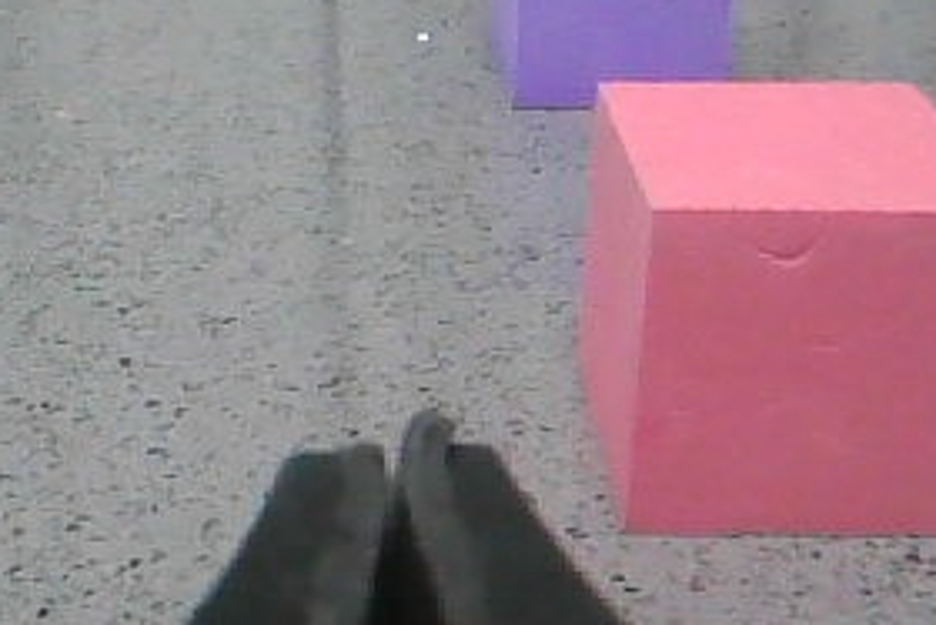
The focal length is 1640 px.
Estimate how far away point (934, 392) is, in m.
0.268
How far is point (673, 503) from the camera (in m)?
0.277
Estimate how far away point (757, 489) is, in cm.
27.5
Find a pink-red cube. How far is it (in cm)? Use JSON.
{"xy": [803, 248], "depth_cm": 25.7}
